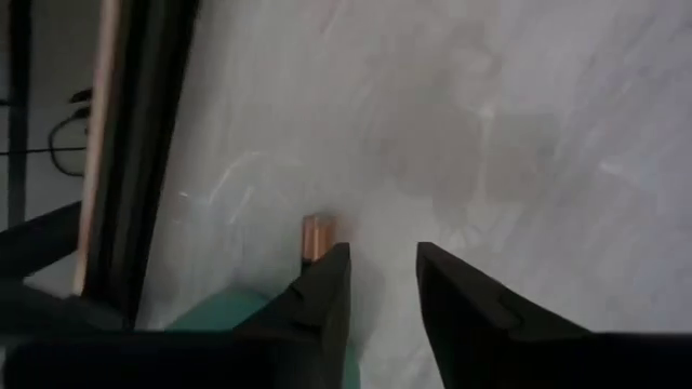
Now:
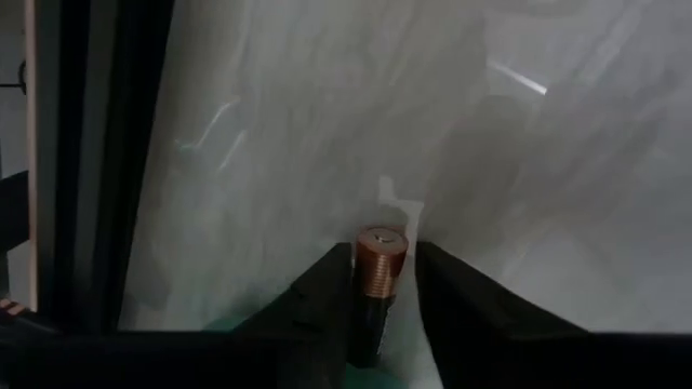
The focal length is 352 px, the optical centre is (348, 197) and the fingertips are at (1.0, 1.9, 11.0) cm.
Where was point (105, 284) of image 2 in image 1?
[130, 278]
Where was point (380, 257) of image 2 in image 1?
[315, 232]
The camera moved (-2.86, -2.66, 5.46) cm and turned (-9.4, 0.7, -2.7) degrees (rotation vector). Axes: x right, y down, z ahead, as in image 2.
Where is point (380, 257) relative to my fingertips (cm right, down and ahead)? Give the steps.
In image 1: (315, 232)
Lens distortion: small
Without the rotation = (315, 232) rotated by (9.4, -0.7, 2.7) degrees = (310, 172)
Shift in y = 172 - 257 = -85 px
Pixels from centre = 172 - 197 = -25 px
Depth = (focal length * move down - pixels from centre * move ahead) / shift = (352 * (-2.66) - (-25) * 5.46) / (-85) = (-936.32 - (-136.5)) / (-85) = -799.82 / (-85) = 9.4 cm
Right of the camera = (x - centre x) * depth / focal length = (380 - 348) * 9.4 / 352 = 0.9 cm
Down from the camera = (y - centre y) * depth / focal length = (257 - 197) * 9.4 / 352 = 1.6 cm
Offset = (right, down, depth) - fingertips = (0.9, 1.6, 9.4) - (1.0, 1.9, 11.0) = (-0.1, -0.3, -1.6) cm
Between the fingers? yes
